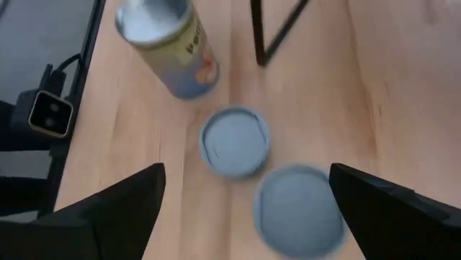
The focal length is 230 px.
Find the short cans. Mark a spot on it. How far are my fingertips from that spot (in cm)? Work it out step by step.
Where the fingertips would meet: pixel (251, 171), depth ≈ 10.9 cm
Short cans: pixel (234, 141), depth ≈ 21.2 cm
Ahead = object depth - fingertip depth = 21.2 - 10.9 = 10.3 cm
Right of the fingertips ≈ -0.5 cm
Down from the fingertips ≈ -0.9 cm
Distance = √(ahead² + right² + down²) = √(10.3² + (-0.5)² + (-0.9)²) = 10.4 cm
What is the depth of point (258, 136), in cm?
20.7
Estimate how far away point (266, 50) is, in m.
0.267
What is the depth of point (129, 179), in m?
0.085
